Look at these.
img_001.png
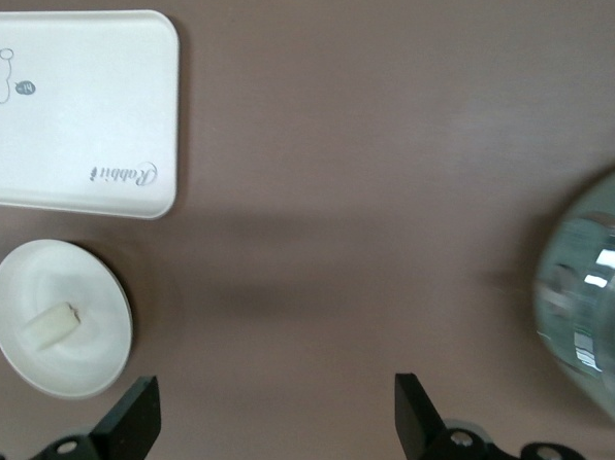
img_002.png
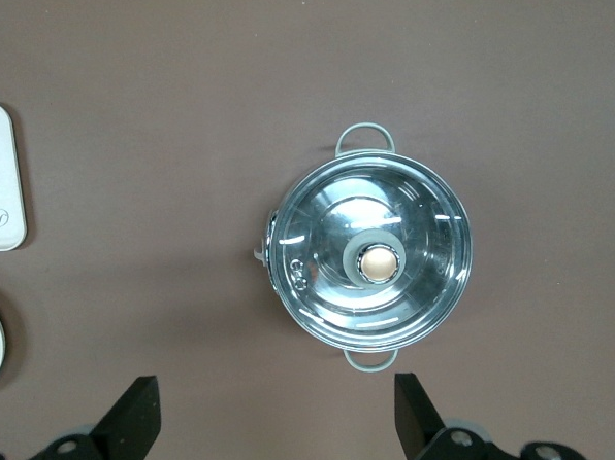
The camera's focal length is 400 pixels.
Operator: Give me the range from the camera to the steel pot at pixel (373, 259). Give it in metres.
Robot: About 0.422 m from the camera.
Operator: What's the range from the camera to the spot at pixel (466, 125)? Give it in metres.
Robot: 0.587 m, roughly.
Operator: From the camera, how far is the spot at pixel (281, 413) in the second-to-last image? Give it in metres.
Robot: It's about 0.455 m away.
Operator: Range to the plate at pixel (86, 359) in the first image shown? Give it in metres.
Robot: Its depth is about 0.498 m.
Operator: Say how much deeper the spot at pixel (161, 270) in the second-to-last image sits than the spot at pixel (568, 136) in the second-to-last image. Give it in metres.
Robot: The spot at pixel (161, 270) in the second-to-last image is farther by 0.103 m.
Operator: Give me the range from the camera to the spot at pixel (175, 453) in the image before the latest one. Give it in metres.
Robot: Roughly 0.493 m from the viewpoint.
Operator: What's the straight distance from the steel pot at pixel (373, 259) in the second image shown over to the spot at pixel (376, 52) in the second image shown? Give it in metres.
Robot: 0.327 m or so.
